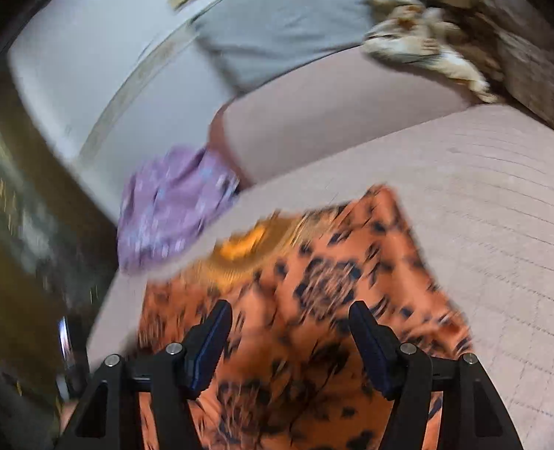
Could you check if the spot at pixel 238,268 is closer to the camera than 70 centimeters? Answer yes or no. yes
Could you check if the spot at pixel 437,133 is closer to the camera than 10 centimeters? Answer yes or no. no
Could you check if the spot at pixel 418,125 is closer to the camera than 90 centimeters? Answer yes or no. yes
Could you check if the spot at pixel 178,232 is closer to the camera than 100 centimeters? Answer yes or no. yes
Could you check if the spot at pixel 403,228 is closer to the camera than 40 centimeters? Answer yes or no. yes
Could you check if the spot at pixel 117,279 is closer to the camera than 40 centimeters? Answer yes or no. no
